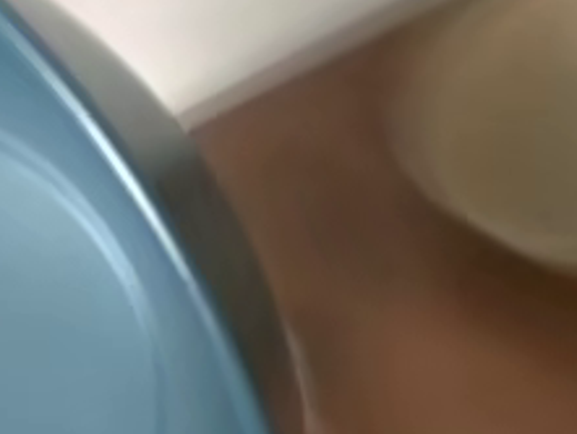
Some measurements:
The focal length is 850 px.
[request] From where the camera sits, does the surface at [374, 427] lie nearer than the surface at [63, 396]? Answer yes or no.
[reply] No.
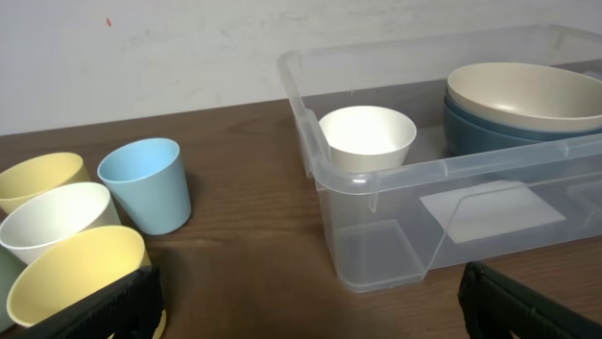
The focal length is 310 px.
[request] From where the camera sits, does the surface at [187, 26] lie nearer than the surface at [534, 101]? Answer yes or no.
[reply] No.
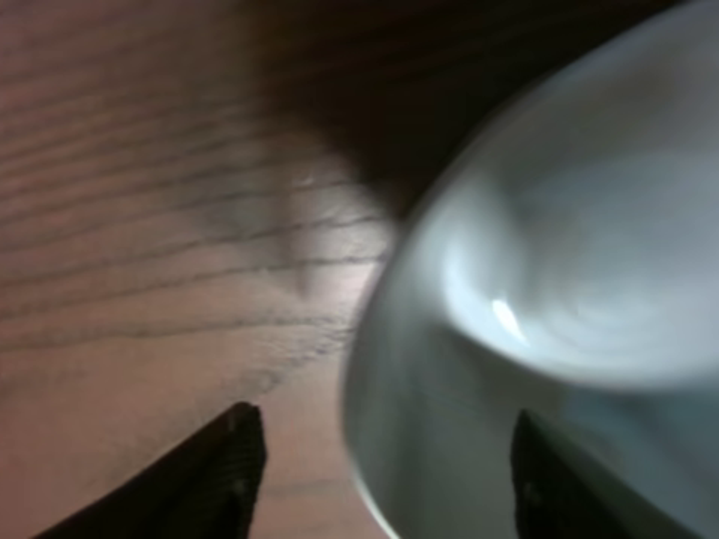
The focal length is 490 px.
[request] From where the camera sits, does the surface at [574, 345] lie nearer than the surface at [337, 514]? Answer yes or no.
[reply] Yes.
